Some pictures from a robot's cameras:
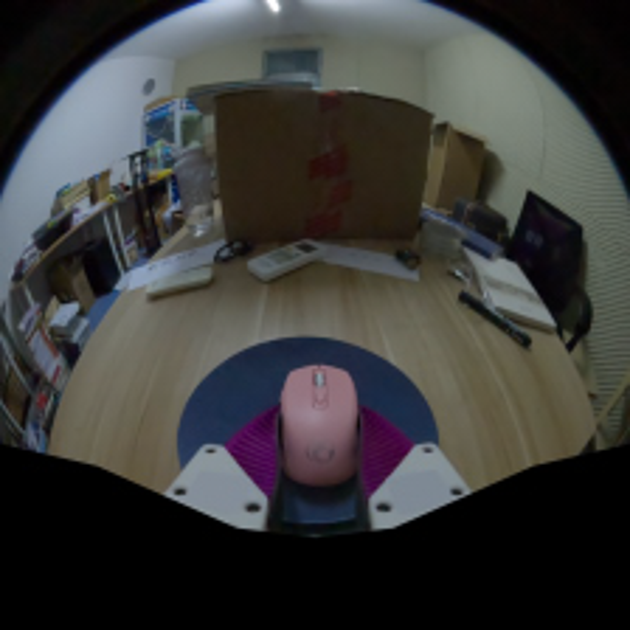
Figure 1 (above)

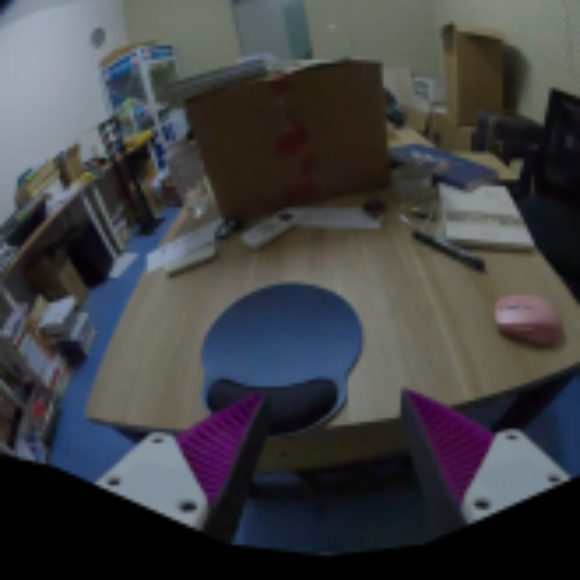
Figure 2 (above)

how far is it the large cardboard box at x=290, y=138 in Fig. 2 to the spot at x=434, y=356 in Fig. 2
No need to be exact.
About 50 centimeters.

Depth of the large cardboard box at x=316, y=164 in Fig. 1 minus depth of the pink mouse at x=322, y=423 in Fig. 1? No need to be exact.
About 24 centimeters.

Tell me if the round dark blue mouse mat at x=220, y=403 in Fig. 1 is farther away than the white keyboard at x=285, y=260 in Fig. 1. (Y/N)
N.

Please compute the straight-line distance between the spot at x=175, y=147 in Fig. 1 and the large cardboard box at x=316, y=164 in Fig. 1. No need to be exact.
About 318 centimeters.

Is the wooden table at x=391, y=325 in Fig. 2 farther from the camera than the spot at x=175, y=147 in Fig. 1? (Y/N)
N.

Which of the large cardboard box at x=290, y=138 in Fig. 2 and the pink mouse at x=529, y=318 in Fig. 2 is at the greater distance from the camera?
The large cardboard box.

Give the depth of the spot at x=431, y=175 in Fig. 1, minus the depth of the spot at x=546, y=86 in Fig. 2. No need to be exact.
83 centimeters.

